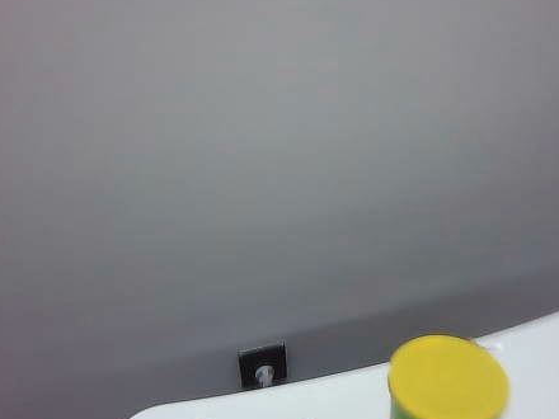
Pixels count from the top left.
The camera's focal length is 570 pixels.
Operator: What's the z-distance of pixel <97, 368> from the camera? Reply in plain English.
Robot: Relative to the camera, pixel <97, 368> sits at a depth of 38in.
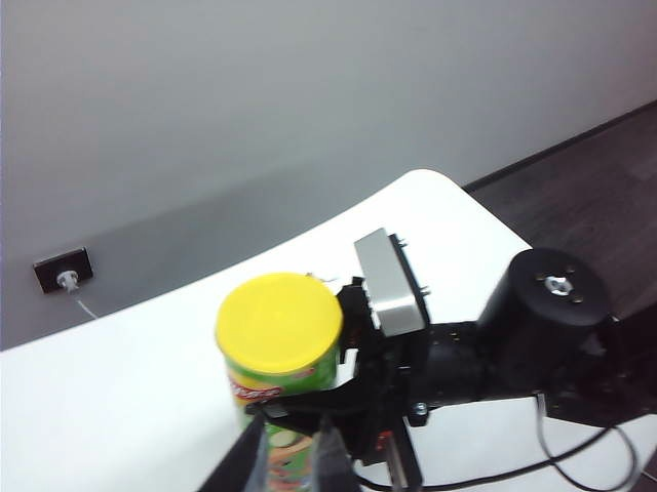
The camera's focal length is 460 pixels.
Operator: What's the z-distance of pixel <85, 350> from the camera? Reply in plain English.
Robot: Relative to the camera, pixel <85, 350> sits at a depth of 18in.
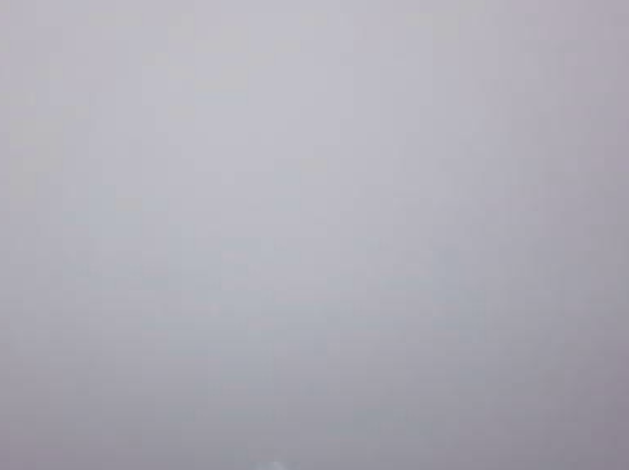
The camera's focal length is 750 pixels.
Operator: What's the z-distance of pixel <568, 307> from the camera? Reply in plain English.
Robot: Relative to the camera, pixel <568, 307> sits at a depth of 28in.
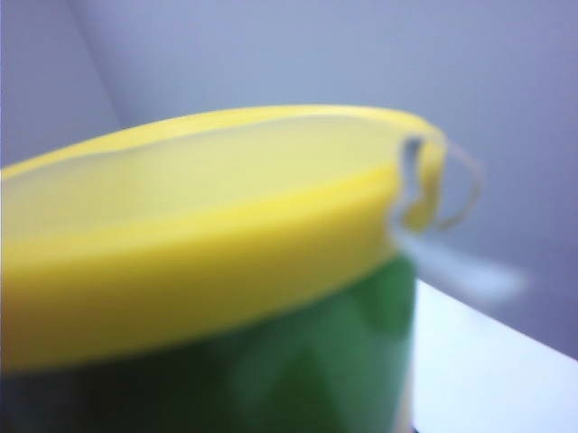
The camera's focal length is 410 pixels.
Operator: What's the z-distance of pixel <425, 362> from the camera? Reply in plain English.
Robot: Relative to the camera, pixel <425, 362> sits at a depth of 11in.
